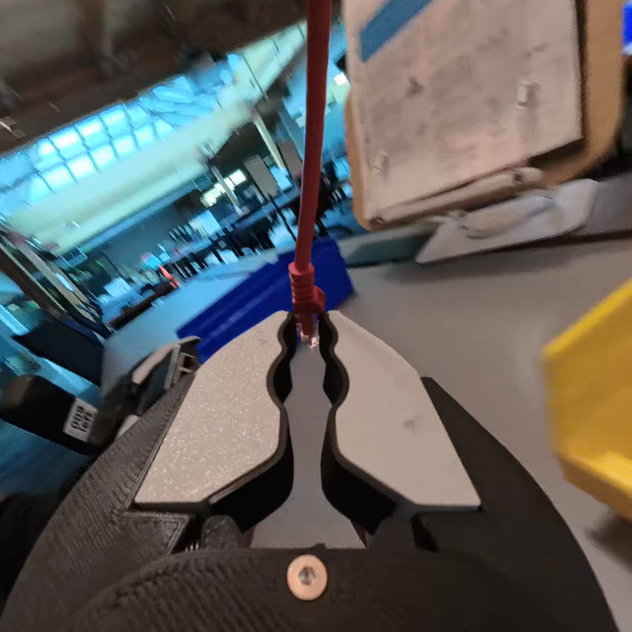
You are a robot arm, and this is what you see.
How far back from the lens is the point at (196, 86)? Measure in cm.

The point at (196, 86) sits about 514.7 centimeters away.

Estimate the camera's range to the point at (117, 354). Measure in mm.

Estimated at 1285 millimeters.

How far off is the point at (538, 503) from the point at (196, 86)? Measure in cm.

About 634.0 centimeters.

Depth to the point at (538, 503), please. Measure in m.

Around 0.063 meters.

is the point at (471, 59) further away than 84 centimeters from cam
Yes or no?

No

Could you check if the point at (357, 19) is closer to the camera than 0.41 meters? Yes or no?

No

